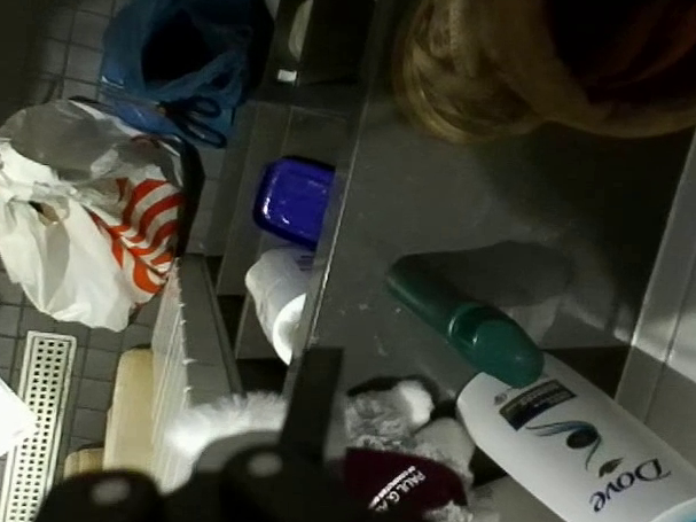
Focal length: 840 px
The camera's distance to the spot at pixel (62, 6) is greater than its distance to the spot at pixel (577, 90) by 38 inches.
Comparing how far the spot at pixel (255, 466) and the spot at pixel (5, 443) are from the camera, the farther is the spot at pixel (5, 443).
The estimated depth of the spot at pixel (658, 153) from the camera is 20 inches.
